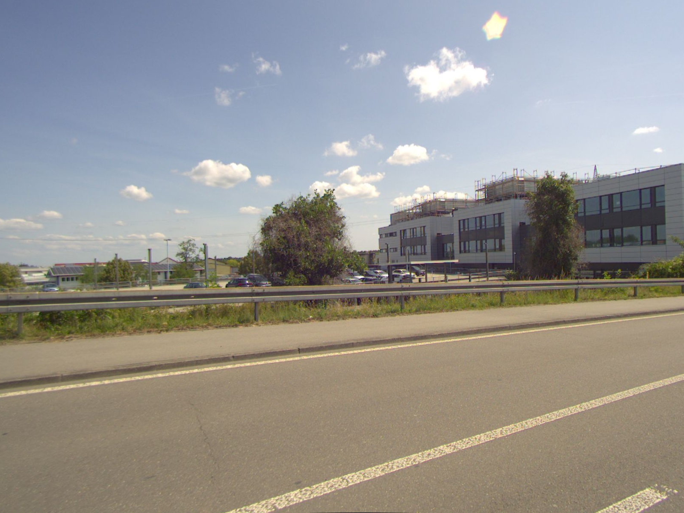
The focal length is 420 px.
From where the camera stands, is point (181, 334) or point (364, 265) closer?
point (181, 334)

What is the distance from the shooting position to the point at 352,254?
43.3ft

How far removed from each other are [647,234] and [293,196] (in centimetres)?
5167

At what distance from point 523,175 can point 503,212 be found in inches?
440

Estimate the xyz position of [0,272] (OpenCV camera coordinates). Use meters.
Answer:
(-58.75, 2.67, 75.66)

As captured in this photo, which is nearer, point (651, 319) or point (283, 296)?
point (283, 296)

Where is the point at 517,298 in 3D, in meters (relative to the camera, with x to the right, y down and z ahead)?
(5.87, 1.36, 13.79)

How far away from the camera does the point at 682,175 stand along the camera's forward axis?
150 feet

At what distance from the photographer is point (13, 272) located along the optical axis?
75.9 m

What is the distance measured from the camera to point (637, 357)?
610cm

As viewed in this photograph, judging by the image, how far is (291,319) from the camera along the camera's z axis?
365 inches

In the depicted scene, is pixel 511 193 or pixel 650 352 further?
pixel 511 193

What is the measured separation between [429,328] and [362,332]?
1.47 meters

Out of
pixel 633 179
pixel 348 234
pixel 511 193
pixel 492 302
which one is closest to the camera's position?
pixel 492 302

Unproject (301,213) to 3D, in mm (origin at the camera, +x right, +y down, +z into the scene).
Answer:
(-1289, -1302, 13549)

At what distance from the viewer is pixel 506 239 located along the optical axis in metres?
72.0

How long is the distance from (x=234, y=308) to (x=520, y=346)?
19.9 feet

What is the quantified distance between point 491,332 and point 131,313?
7205 mm

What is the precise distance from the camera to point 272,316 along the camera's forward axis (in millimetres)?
9492

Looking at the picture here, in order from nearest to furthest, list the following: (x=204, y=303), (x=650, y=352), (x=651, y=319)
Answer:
(x=650, y=352)
(x=204, y=303)
(x=651, y=319)

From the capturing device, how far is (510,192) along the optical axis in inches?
3052

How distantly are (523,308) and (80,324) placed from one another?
10.4 metres

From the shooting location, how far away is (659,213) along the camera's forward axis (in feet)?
156
